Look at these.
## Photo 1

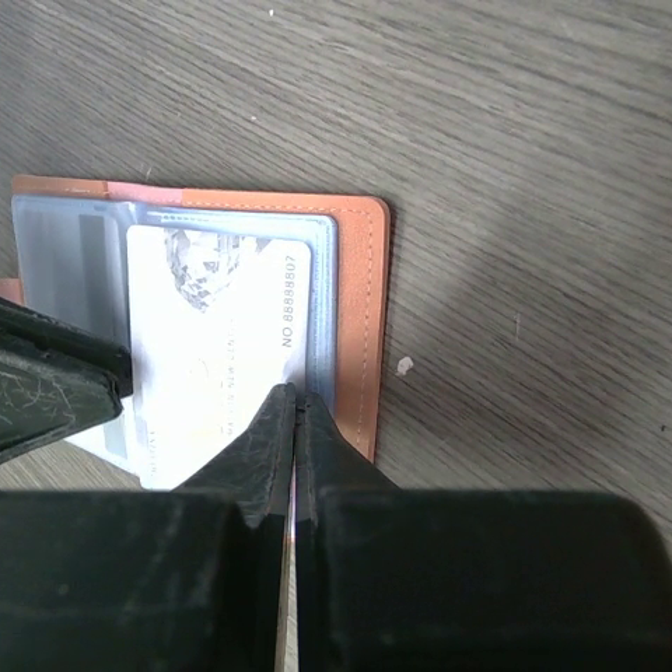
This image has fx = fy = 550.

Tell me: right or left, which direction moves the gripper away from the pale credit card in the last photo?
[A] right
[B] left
A
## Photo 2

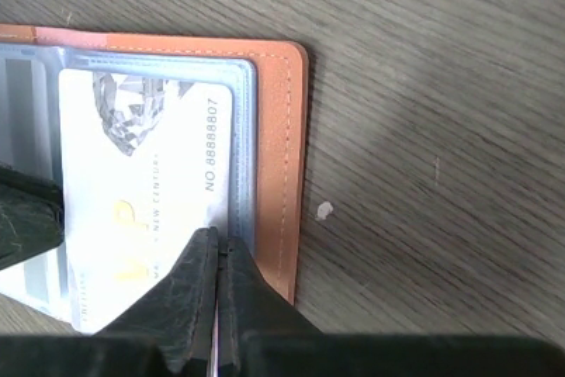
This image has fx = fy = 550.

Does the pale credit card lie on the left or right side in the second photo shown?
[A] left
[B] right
A
